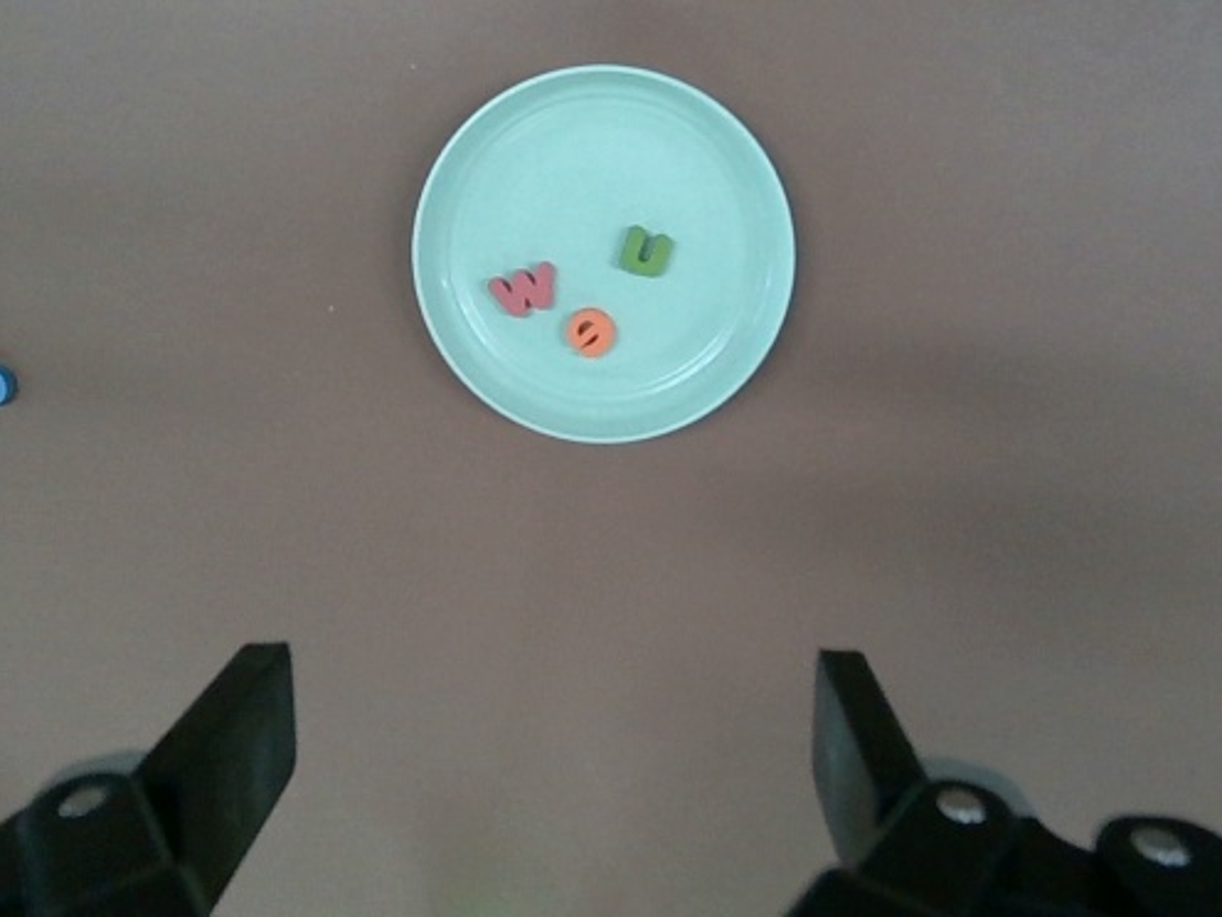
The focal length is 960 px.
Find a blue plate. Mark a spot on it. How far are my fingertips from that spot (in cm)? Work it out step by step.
Where the fingertips would meet: pixel (561, 676), depth ≈ 16.4 cm
Blue plate: pixel (582, 154), depth ≈ 50.2 cm
Forward = object depth - fingertip depth = 50.2 - 16.4 = 33.8 cm
Right of the fingertips ≈ -1.1 cm
Down from the fingertips ≈ -15.2 cm
Distance = √(forward² + right² + down²) = √(33.8² + (-1.1)² + (-15.2)²) = 37.1 cm
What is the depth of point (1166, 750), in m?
0.584
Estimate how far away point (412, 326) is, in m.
0.532
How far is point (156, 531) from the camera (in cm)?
56.4
